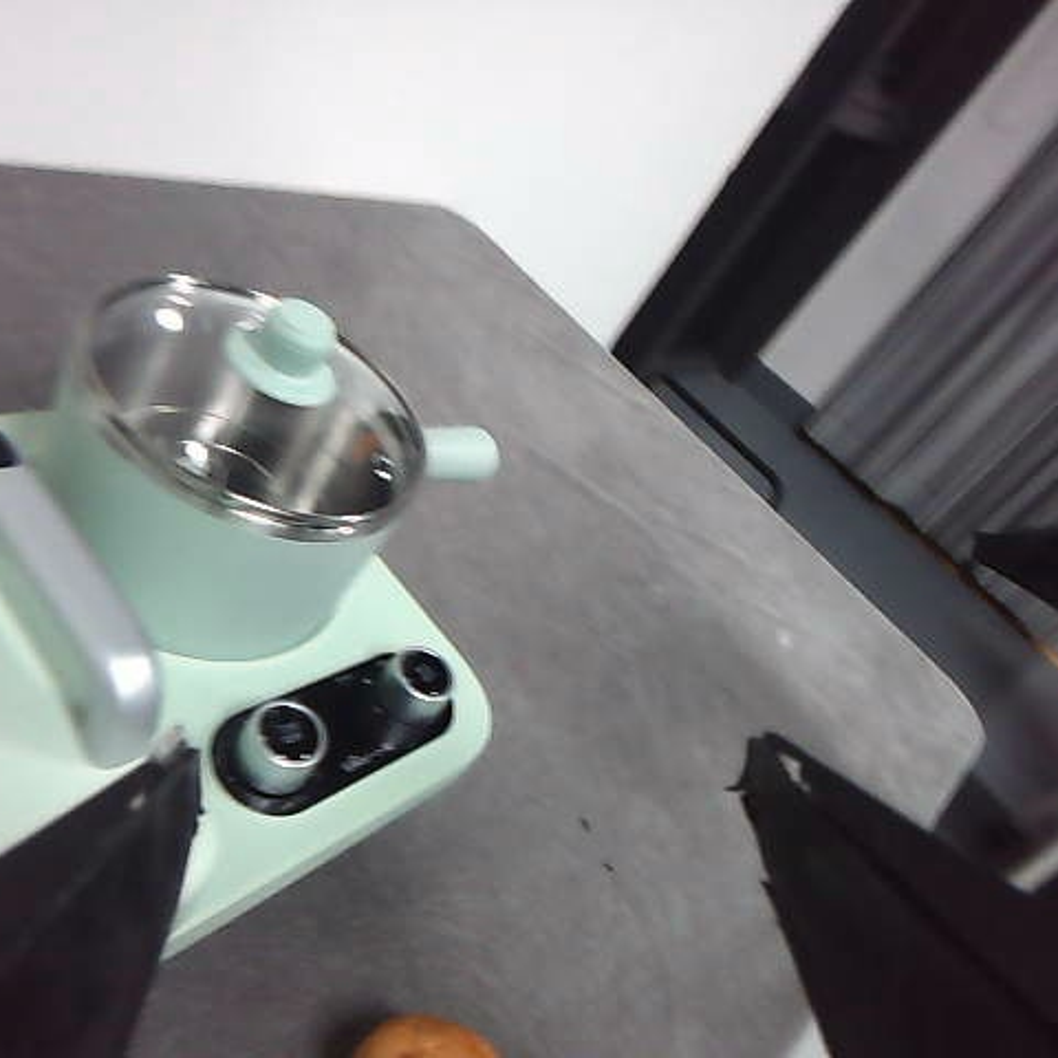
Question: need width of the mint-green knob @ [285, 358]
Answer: approximately 4.2 cm

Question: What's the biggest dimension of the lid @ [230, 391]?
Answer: approximately 14.7 cm

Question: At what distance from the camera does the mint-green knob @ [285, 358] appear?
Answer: approximately 41.0 cm

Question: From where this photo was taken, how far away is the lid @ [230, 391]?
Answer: approximately 44.1 cm

